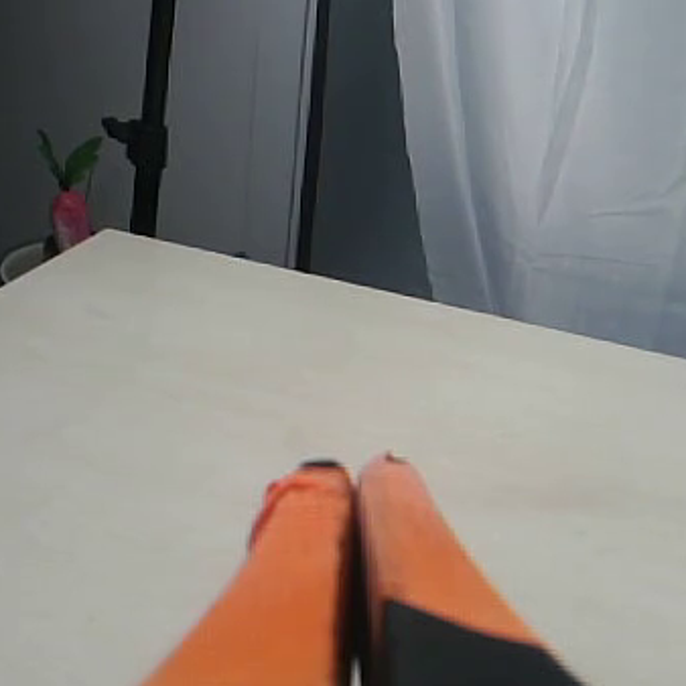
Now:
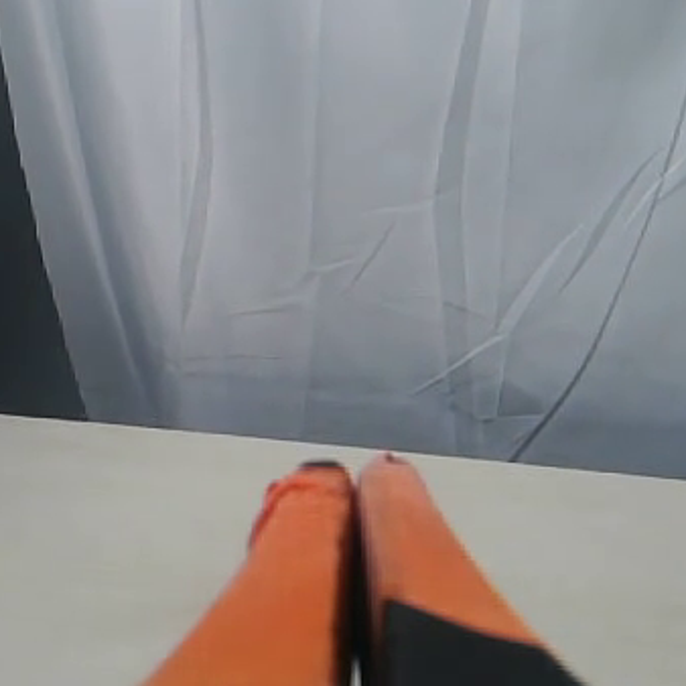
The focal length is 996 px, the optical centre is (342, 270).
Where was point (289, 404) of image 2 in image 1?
[641, 313]
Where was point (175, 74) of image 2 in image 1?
out of view
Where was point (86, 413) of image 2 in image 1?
[432, 293]
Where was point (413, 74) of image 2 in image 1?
out of view
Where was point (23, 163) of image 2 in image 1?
[397, 46]
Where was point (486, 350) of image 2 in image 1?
out of view
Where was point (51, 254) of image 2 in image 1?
[414, 139]
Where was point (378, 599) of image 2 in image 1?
on the gripper
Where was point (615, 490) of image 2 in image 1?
out of view
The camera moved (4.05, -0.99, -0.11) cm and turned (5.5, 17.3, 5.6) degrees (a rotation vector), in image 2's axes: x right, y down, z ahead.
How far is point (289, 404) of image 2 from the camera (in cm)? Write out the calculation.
Match in image 1: (641, 313)
Lens distortion: small
Corrected for the turn = (641, 313) rotated by (-5.5, -17.3, -5.6) degrees = (340, 392)
Parallax in x = 340 - 289 = 51 px
Pixels from centre = 340 - 342 = -2 px
Depth = (focal length * move right - pixels from centre * move ahead) / parallax = (996 * 4.05 - (-2) * (-0.11)) / 51 = (4033.8 - 0.22) / 51 = 4033.58 / 51 = 79.1 cm
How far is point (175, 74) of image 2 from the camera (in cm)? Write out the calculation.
Match in image 1: out of view, so can't triangulate
Depth: about 74.5 cm
